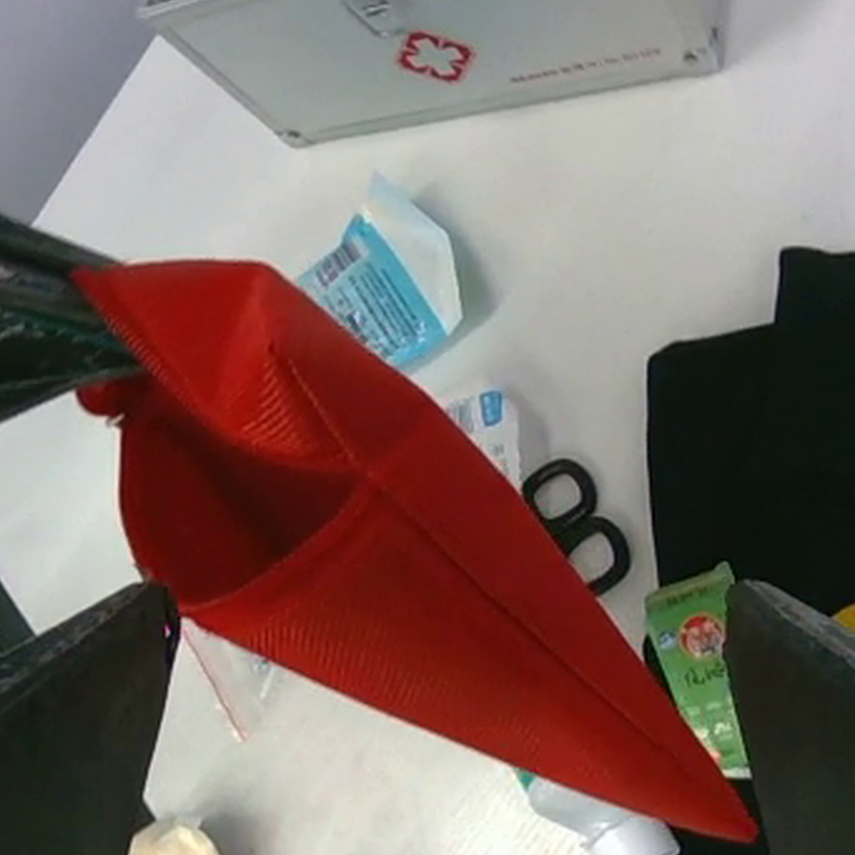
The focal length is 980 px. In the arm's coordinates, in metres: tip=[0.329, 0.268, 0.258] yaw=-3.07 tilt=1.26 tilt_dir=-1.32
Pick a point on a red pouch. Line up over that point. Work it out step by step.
Red pouch: pixel (377, 610)
Where the gripper would land: (492, 617)
Error right in the image ≈ -0.017 m
Error up in the image ≈ 0.002 m
Image right, in the arm's axes = (cos(yaw), sin(yaw)) = (cos(-3.07), sin(-3.07)) = (-0.997, -0.072)
Image up, in the arm's axes = (-sin(yaw), cos(yaw)) = (0.072, -0.997)
Move = error right × image right + error up × image up = -0.017 × (-0.997, -0.072) + 0.002 × (0.072, -0.997) = (0.017, -0.001) m
Target = tip + move = (0.329, 0.268) + (0.017, -0.001) = (0.346, 0.267) m
Distance to move = √(0.017² + (-0.001)²) = 0.017 m
Lined up to begin with (within 0.02 m)? 0.017 < 0.02, so yes
